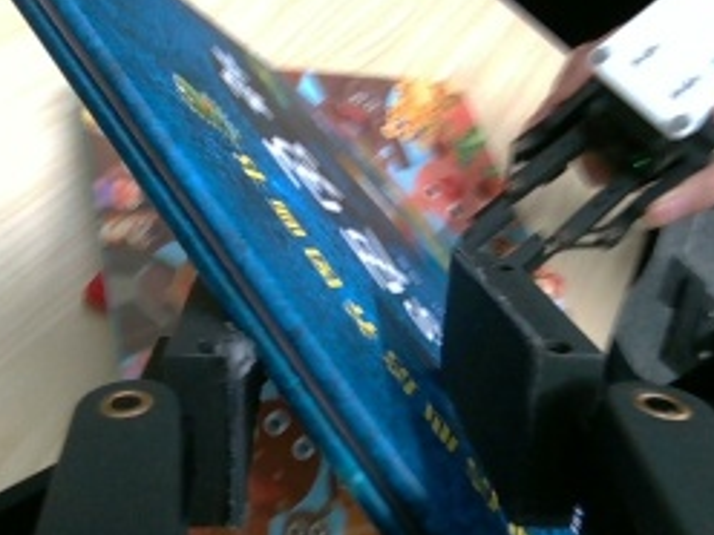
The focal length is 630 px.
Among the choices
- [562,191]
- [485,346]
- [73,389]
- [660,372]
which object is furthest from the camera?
[660,372]

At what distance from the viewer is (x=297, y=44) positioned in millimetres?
436

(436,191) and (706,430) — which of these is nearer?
(706,430)

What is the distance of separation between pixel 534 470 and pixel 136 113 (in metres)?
0.07

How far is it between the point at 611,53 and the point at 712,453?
0.859ft

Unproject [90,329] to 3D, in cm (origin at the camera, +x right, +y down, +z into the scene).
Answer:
(-12.5, 2.9, 28.3)

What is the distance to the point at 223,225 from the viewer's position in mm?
81

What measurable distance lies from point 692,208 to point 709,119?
4.5cm

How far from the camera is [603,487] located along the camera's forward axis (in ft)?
0.24

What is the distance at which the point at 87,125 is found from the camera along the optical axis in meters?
0.30

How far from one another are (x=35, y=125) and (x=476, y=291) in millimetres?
300

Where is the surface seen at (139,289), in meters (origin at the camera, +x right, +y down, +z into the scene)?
(-0.096, 0.010, 0.269)

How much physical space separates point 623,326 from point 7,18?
56.27 inches

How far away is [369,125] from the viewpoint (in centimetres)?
38.6

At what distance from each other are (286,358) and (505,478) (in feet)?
0.11

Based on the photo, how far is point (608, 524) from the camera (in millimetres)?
71

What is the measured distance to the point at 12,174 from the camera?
0.979 feet

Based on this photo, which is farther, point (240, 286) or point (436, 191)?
point (436, 191)

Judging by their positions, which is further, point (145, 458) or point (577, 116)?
point (577, 116)

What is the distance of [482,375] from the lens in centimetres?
9.3

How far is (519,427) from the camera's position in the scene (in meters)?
0.08

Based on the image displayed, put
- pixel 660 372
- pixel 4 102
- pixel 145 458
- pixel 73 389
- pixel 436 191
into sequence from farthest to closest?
pixel 660 372, pixel 436 191, pixel 4 102, pixel 73 389, pixel 145 458

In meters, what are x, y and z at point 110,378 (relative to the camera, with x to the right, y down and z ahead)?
(-0.113, 0.051, 0.278)
